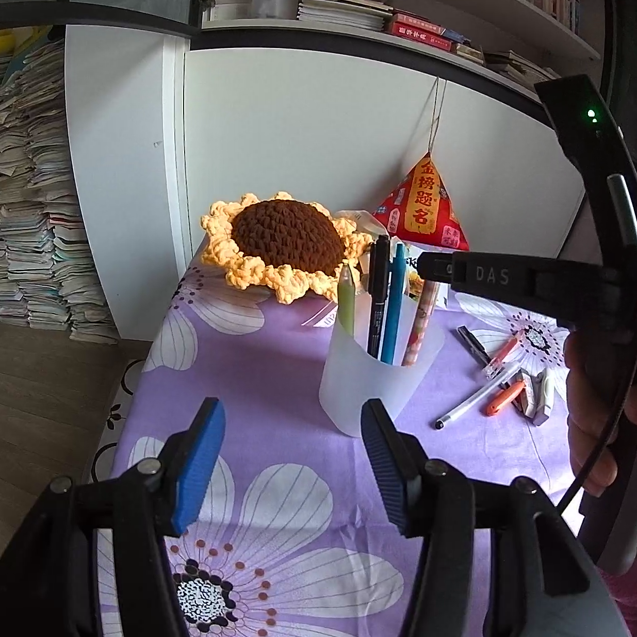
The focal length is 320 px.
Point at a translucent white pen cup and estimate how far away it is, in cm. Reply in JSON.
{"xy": [354, 378], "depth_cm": 20.2}
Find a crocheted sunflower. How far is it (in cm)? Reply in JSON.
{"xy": [282, 243], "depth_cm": 32.3}
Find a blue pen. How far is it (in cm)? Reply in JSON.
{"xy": [397, 268], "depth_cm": 21.5}
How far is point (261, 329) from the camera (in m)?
0.32
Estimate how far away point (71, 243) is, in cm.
72.0
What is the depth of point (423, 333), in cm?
19.8
